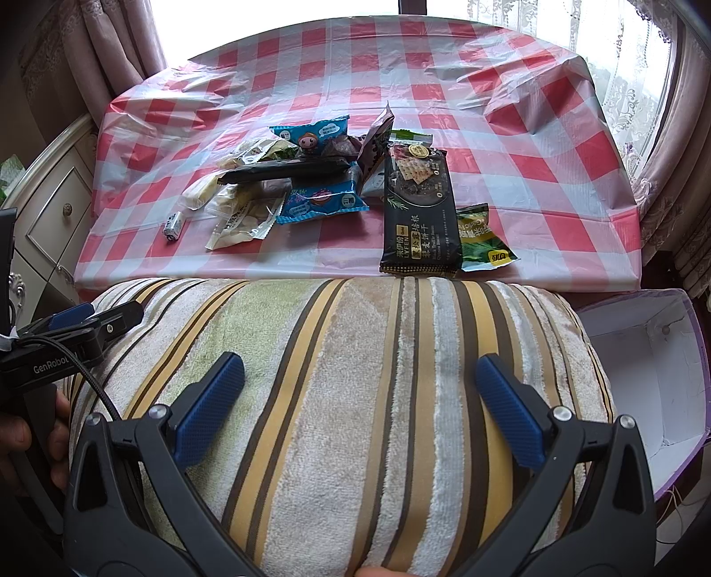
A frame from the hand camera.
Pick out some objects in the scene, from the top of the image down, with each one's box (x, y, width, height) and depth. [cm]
checkered plastic tablecloth: [76, 16, 565, 275]; 31.2 cm
blue snack package: [270, 115, 79, 39]; 23.3 cm
green snack bag: [390, 129, 43, 18]; 27.4 cm
black cracker package: [380, 143, 82, 134]; 19.7 cm
blue snack package: [276, 162, 93, 62]; 23.0 cm
clear plastic snack package: [206, 197, 78, 53]; 24.6 cm
green snack bag: [457, 203, 61, 69]; 20.0 cm
striped cushion: [95, 277, 519, 300]; 8.6 cm

